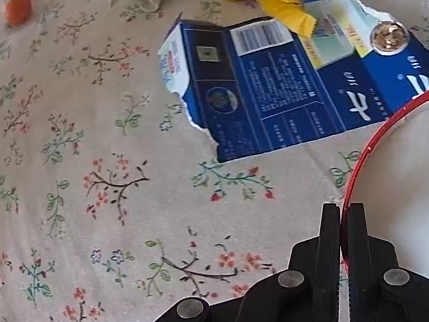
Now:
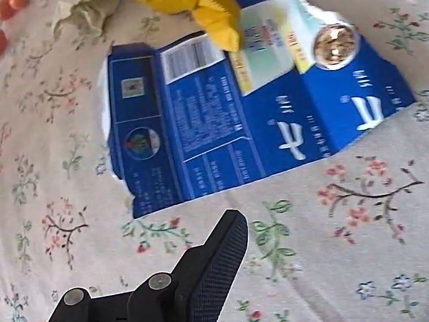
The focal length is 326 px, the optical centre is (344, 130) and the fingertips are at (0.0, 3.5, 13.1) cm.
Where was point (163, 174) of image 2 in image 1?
[243, 127]
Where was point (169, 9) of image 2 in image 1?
out of view
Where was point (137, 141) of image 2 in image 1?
[218, 98]
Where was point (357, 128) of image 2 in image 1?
[412, 98]
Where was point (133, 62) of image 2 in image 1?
[205, 34]
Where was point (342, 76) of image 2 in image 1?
[397, 59]
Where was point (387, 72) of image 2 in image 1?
out of view
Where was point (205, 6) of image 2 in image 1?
out of view
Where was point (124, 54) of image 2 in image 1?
[195, 25]
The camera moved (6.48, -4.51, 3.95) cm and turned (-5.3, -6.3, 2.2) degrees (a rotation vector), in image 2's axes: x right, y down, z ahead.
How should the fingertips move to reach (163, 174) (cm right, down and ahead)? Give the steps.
In image 1: (243, 127)
Lens distortion: too large to triangulate
Estimated depth ≈ 17.2 cm
Right of the camera ≈ -10.8 cm
Down from the camera ≈ 2.6 cm
Offset = (right, down, depth) - fingertips = (-10.8, 2.6, 17.2) - (0.0, 3.5, 13.1) = (-10.8, -0.9, 4.1) cm
If I closed now, would that point be between the fingertips? no
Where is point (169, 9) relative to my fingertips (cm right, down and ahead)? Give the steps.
In image 1: out of view, so can't triangulate
Estimated depth ≈ 21.8 cm
Right of the camera ≈ -13.8 cm
Down from the camera ≈ -9.6 cm
Offset = (right, down, depth) - fingertips = (-13.8, -9.6, 21.8) - (0.0, 3.5, 13.1) = (-13.8, -13.1, 8.7) cm
If I closed now, would that point be between the fingertips? no
